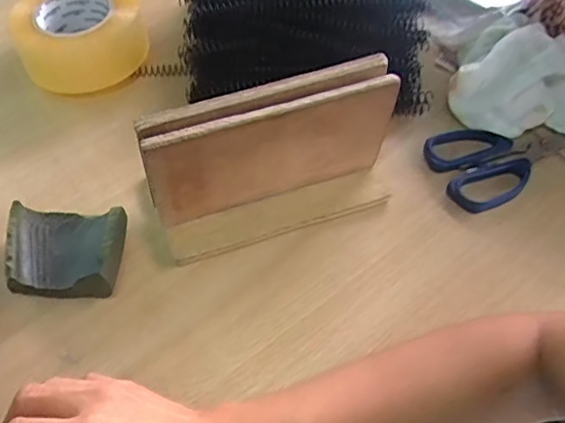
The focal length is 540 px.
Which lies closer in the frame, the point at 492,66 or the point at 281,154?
the point at 281,154

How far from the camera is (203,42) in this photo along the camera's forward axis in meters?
0.517

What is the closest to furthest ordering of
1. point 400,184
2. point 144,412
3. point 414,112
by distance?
point 144,412 → point 400,184 → point 414,112

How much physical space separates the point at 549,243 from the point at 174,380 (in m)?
0.332

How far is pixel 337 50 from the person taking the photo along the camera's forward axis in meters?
0.511

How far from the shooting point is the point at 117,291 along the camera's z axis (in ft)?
1.372

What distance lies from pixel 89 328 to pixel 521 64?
0.438 meters

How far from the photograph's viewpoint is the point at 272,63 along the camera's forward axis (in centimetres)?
51.7

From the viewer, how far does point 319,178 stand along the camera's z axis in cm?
46.1

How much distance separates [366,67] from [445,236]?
0.160 m

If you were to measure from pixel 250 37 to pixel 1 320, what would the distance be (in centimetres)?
33.1

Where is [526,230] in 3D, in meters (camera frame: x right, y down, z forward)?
(0.208, 0.016, 0.486)

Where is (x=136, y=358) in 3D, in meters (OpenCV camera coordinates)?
(-0.108, 0.109, 0.391)

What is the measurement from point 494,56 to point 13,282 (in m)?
0.449

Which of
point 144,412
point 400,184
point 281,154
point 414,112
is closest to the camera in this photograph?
point 144,412

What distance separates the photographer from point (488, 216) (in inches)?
19.11

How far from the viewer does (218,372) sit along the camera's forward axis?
1.269 ft

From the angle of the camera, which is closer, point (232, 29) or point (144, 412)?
point (144, 412)

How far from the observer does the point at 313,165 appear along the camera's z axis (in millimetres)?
445

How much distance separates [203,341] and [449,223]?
0.233 meters

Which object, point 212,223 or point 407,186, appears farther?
point 407,186

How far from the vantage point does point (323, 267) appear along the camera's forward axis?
0.442 metres

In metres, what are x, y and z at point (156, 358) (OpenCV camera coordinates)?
(-0.093, 0.108, 0.391)
